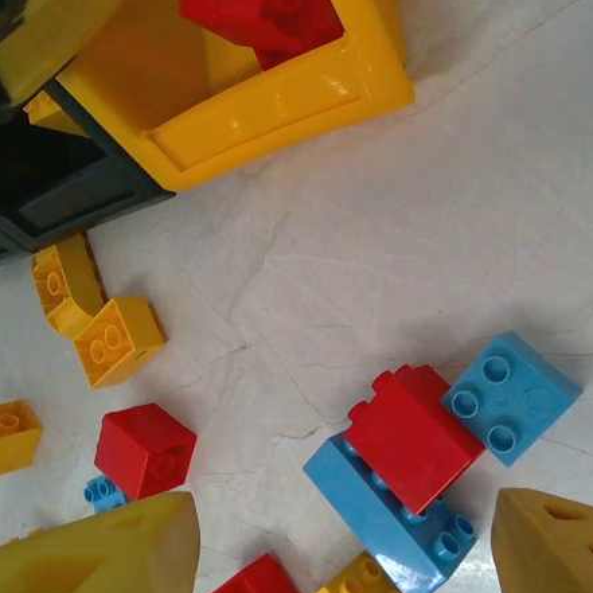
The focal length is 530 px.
| jaw alignment to the yellow bin at (x=274, y=114) (cm) | left by 2.5 / up by 5.5 |
| TCP approach distance the yellow bin at (x=274, y=114) (cm) | 14.1 |
